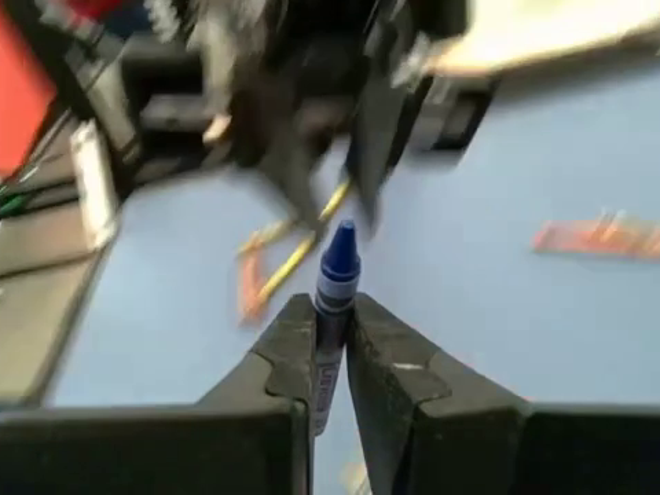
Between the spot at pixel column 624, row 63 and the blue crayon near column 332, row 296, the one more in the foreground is the blue crayon near column 332, row 296.
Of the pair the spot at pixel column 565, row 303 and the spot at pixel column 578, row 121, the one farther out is the spot at pixel column 578, row 121.
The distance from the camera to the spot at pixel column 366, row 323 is 8.9 cm.
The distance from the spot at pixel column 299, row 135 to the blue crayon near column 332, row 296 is 12.7 cm.
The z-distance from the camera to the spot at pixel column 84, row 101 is 52.6 cm.
